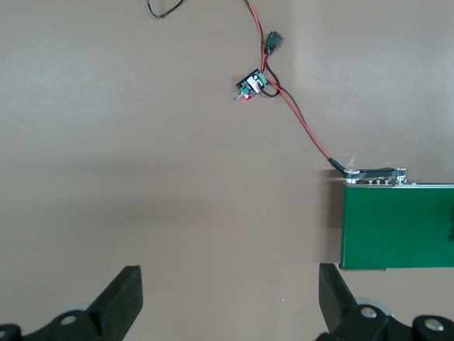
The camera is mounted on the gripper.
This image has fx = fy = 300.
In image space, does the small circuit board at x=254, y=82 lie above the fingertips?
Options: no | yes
yes
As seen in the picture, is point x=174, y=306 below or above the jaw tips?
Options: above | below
below
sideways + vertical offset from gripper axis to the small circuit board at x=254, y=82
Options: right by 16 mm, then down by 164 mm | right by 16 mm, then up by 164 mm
right by 16 mm, then up by 164 mm
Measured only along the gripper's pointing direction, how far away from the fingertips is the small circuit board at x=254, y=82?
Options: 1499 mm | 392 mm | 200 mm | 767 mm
392 mm
